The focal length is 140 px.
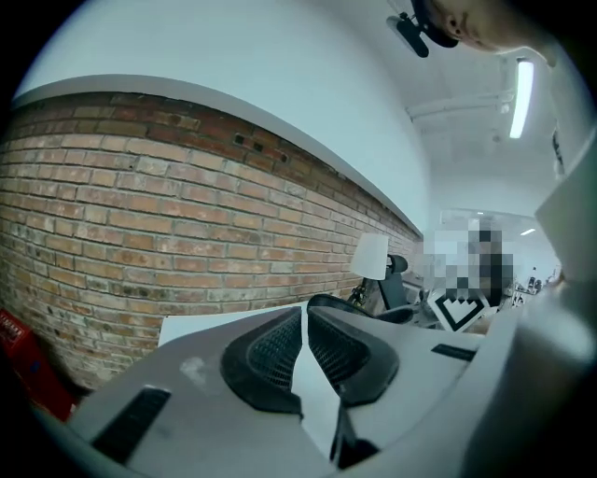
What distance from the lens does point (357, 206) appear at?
0.887 m

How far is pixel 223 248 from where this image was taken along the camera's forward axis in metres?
0.461

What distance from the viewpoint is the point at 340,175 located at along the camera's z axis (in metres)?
0.756

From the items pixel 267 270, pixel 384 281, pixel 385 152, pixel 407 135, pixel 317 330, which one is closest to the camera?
pixel 317 330

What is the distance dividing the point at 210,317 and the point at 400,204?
1.413 metres

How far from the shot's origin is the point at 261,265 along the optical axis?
556 millimetres

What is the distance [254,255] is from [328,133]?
1.880 feet

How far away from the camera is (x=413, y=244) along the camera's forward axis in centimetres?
205.1

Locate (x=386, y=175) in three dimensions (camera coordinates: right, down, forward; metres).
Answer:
(0.571, -0.419, 0.824)

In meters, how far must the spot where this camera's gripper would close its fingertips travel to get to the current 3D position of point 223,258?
0.458

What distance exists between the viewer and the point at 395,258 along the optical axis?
1024mm

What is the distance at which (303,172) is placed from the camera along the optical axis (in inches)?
24.07

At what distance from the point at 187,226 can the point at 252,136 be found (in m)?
0.399

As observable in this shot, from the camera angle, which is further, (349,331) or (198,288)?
(198,288)

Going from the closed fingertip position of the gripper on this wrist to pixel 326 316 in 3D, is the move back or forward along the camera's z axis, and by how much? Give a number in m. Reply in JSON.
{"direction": "back", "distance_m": 0.024}

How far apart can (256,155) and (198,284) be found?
519mm

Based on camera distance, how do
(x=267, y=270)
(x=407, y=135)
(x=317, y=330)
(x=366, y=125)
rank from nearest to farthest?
(x=317, y=330) < (x=267, y=270) < (x=366, y=125) < (x=407, y=135)

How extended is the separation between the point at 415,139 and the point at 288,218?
2.087m

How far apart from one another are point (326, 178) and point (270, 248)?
0.456m

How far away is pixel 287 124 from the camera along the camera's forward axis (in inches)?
15.59

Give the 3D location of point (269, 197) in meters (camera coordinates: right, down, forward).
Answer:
(-0.129, -0.160, 0.537)

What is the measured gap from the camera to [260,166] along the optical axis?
49.7 cm

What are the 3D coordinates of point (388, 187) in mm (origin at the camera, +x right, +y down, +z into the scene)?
(598, -352, 856)

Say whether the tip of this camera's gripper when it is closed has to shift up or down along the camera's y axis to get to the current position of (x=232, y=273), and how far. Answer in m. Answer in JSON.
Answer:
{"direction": "down", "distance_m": 0.078}

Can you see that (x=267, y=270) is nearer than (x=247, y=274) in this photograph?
No

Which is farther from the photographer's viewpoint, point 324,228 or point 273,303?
point 324,228

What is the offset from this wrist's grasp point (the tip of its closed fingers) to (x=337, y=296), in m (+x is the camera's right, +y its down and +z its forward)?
(0.228, 0.338, 0.781)
